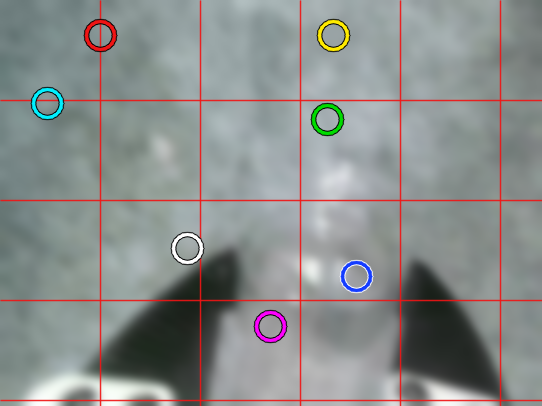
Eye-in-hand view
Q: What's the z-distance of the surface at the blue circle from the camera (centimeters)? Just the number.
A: 12.6
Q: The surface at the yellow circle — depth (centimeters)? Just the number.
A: 10.8
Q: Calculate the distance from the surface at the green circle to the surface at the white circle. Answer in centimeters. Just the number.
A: 6.2
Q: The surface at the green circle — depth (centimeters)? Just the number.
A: 11.5
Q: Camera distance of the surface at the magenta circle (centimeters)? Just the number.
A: 13.5
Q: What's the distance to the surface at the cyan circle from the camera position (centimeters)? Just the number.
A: 11.2
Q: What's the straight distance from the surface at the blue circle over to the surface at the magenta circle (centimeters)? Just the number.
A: 3.5
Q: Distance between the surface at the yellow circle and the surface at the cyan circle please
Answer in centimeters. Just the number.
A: 8.5
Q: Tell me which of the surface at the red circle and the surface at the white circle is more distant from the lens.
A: surface at the white circle
